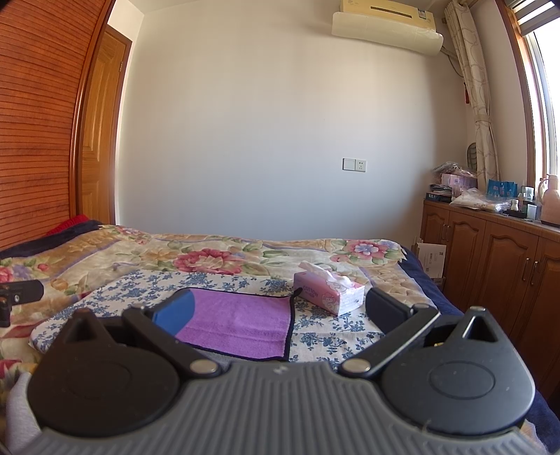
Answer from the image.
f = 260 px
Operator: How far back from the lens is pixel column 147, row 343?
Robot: 0.2 ft
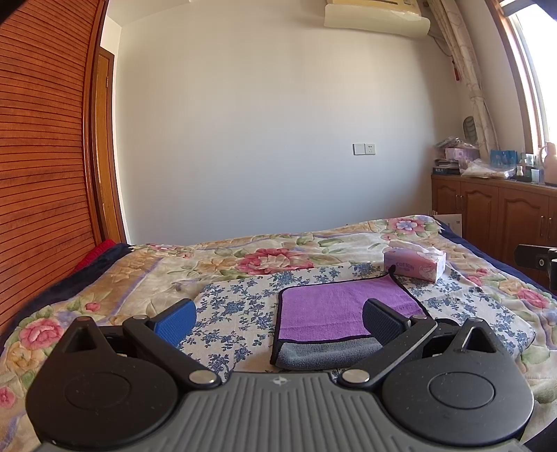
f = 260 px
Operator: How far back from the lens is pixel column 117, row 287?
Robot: 2.2 ft
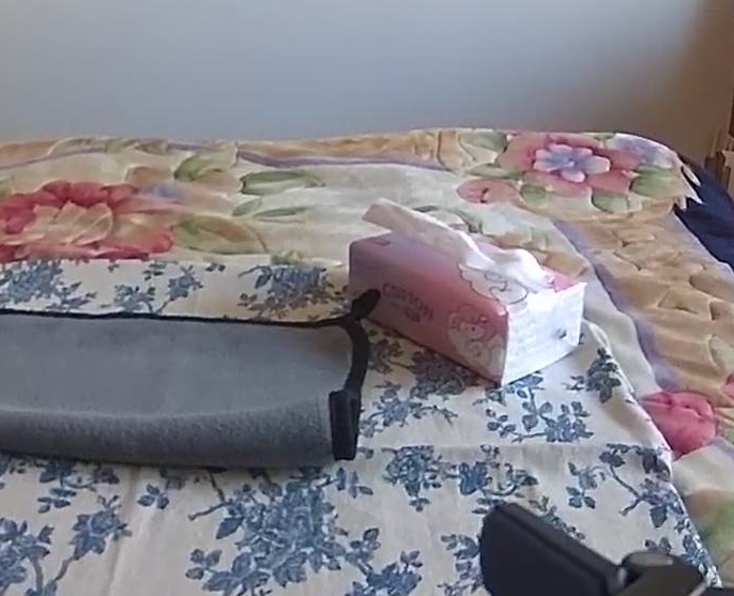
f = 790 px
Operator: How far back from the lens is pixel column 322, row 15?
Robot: 5.6 ft
